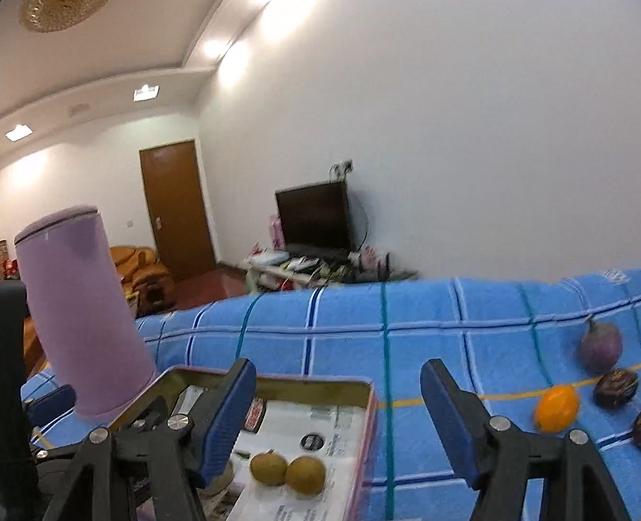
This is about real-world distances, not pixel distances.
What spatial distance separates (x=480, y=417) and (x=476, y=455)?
15 mm

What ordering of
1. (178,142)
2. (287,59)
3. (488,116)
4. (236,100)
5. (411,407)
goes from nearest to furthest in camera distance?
1. (411,407)
2. (488,116)
3. (287,59)
4. (236,100)
5. (178,142)

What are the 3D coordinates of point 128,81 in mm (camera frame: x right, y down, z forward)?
(-2373, -2251, 2557)

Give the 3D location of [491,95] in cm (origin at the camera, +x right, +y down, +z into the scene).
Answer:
(71.4, -73.4, 97.1)

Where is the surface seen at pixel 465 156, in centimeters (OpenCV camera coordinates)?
(65.1, -49.1, 117.2)

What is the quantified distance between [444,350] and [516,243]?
111.5cm

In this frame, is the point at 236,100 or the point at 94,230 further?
the point at 236,100

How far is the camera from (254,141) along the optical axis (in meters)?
2.664

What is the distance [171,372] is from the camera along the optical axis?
24.9 cm

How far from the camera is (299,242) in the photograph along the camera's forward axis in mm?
2191

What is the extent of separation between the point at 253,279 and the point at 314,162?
1.134 m

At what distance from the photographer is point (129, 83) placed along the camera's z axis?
2.603 metres

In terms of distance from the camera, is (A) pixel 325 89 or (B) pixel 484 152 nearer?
(B) pixel 484 152

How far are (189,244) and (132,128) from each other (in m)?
2.057

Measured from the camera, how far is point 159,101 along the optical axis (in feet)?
11.420

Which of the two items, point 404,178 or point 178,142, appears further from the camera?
point 178,142

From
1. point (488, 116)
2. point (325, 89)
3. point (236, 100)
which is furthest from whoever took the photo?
point (236, 100)

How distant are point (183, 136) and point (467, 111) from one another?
4099mm

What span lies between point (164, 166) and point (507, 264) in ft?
14.230

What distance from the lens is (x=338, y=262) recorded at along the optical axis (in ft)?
5.884

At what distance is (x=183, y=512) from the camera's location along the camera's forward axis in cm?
4.2

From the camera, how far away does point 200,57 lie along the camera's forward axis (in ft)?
8.920

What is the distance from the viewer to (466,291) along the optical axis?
28.5cm
